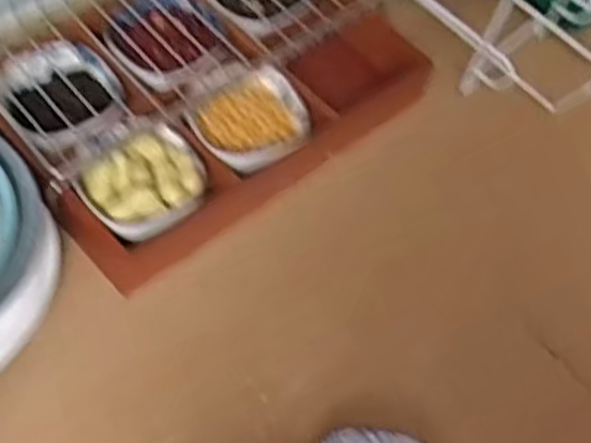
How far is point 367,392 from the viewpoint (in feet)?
1.911

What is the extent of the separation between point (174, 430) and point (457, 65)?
16.26 inches

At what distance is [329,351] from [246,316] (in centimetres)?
6.6

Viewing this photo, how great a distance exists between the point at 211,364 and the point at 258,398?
0.040 meters

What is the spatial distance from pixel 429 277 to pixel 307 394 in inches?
5.98

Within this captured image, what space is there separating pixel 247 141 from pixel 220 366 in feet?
0.596

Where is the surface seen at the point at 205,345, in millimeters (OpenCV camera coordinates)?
(-64, 88, 576)

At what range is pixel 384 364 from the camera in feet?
1.975

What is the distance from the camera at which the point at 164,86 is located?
0.652 m

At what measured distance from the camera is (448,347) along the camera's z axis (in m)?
0.619

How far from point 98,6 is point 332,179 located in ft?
0.776

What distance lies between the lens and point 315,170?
679 millimetres

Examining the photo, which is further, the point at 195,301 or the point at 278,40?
the point at 278,40

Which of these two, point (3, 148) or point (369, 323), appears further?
point (369, 323)

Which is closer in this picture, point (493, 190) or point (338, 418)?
point (338, 418)

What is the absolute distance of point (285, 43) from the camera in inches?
26.43

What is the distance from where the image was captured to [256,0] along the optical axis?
72.5cm

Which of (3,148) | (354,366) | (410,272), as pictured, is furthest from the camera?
(410,272)

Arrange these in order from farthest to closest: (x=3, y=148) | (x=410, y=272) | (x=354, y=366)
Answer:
(x=410, y=272)
(x=354, y=366)
(x=3, y=148)

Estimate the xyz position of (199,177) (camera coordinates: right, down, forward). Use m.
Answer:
(-0.070, -0.032, 0.601)

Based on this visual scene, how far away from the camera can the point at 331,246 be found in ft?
2.163

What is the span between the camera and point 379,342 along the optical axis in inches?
24.27

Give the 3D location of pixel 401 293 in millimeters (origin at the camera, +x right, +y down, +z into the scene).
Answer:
(82, 56, 651)
